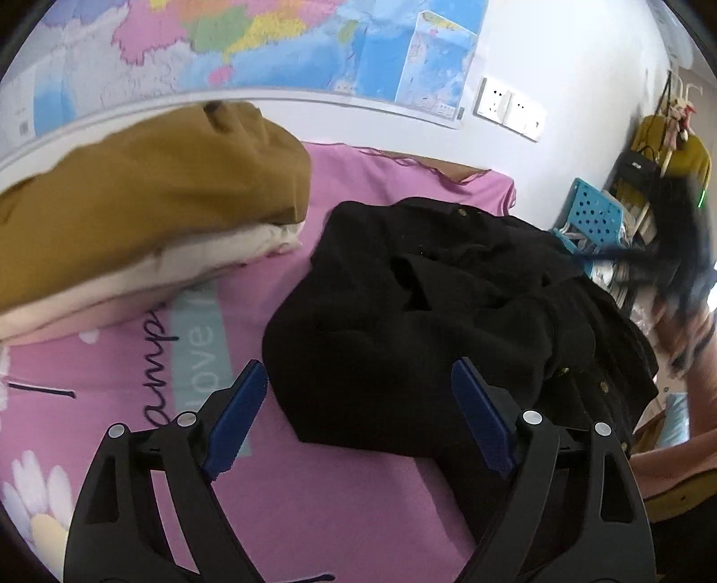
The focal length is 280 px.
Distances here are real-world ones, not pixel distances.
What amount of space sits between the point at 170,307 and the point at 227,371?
0.276ft

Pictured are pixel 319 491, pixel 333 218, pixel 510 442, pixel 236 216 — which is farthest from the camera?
pixel 333 218

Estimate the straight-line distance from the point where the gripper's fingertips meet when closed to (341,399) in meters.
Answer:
0.053

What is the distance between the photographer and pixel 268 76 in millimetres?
274

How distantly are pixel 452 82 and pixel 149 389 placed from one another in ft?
1.905

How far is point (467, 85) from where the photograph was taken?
14.99 inches

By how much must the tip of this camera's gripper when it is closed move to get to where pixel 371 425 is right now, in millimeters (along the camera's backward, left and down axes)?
(-30, -8, 51)

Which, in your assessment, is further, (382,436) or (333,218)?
(333,218)

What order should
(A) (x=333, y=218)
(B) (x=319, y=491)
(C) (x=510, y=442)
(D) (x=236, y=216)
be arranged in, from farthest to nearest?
(A) (x=333, y=218) → (D) (x=236, y=216) → (B) (x=319, y=491) → (C) (x=510, y=442)

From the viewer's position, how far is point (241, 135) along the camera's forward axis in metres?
0.189

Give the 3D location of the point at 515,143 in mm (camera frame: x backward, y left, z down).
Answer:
(-506, -359, -335)

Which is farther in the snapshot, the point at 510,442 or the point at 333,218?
the point at 333,218

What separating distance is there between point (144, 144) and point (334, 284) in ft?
0.654

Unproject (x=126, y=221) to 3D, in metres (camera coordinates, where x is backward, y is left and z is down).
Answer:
(-0.126, 0.148, -0.042)

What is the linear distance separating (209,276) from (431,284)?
198 millimetres

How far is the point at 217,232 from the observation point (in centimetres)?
18.9

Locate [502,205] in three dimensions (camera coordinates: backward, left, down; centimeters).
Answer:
(-59.1, -34.6, -20.3)

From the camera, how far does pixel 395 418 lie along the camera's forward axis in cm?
16.0

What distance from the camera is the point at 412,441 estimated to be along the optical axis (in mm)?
157

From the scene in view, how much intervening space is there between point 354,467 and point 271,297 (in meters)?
0.156

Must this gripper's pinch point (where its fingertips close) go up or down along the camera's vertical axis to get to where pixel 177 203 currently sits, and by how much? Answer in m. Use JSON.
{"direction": "up", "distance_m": 0.091}

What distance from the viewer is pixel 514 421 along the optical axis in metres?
0.067

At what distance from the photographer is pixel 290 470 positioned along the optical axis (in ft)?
0.462

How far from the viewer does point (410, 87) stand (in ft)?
1.185

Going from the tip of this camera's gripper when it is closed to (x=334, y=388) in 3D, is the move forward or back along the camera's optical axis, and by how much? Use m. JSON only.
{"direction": "forward", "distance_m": 0.041}

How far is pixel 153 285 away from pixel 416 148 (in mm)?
456

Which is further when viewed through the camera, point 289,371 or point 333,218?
point 333,218
